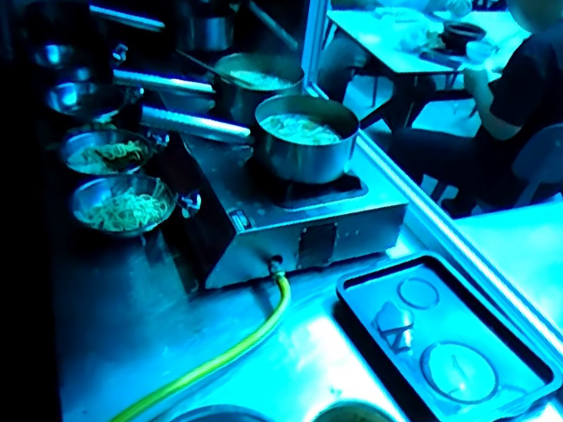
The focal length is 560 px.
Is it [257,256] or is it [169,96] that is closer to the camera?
[257,256]

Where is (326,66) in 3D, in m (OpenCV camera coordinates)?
(0.197, -0.636, 2.443)

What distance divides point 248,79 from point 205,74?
0.146 meters

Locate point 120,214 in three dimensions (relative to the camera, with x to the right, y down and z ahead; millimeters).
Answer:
(-288, 6, 994)

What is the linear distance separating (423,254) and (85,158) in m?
0.707

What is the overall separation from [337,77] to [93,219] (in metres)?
1.747

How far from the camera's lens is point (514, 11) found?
1.792 m

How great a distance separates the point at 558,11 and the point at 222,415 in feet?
5.391

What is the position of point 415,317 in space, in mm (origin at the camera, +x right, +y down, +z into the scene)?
(216, 171, 895)

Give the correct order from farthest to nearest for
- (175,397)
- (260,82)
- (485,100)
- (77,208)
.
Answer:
(485,100), (260,82), (77,208), (175,397)

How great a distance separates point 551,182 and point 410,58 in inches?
25.80

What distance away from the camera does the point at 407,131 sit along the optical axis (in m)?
2.208

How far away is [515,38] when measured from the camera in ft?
7.047

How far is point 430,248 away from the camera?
1038 mm

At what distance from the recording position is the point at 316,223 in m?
0.917

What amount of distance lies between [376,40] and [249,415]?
1780mm

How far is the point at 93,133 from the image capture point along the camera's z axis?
1237 millimetres

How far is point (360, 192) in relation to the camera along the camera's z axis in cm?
97.3

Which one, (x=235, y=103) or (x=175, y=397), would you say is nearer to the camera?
(x=175, y=397)

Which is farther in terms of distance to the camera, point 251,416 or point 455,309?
point 455,309

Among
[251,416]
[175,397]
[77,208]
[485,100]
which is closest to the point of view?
[251,416]

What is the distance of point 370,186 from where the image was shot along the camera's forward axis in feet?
3.212

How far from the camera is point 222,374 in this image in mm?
779
